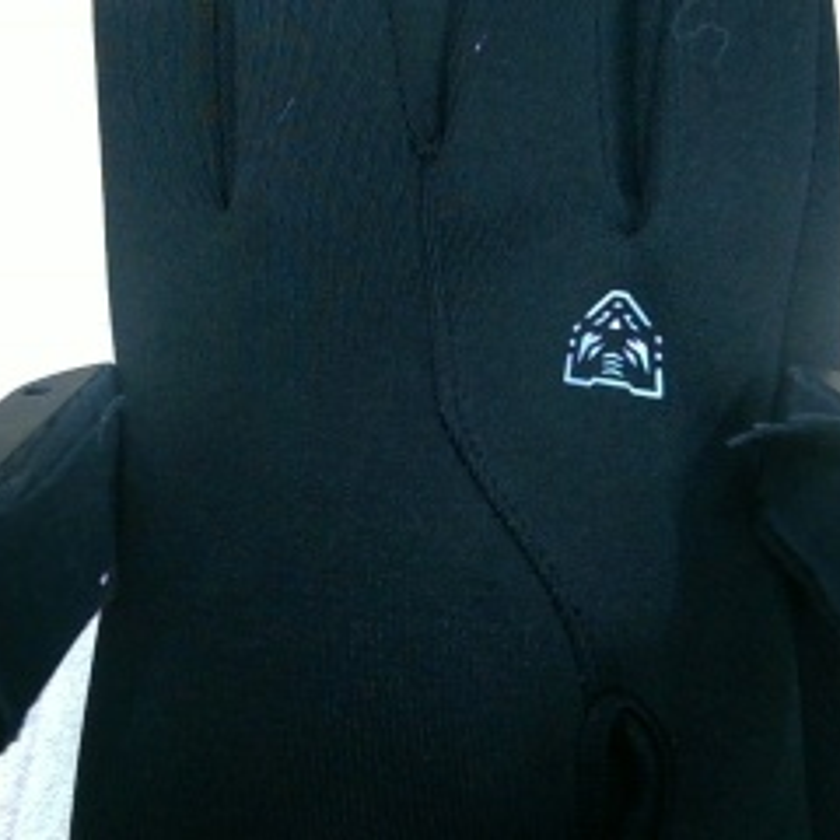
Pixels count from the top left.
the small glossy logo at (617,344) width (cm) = 1
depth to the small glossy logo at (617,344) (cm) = 10
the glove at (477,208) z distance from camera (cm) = 10
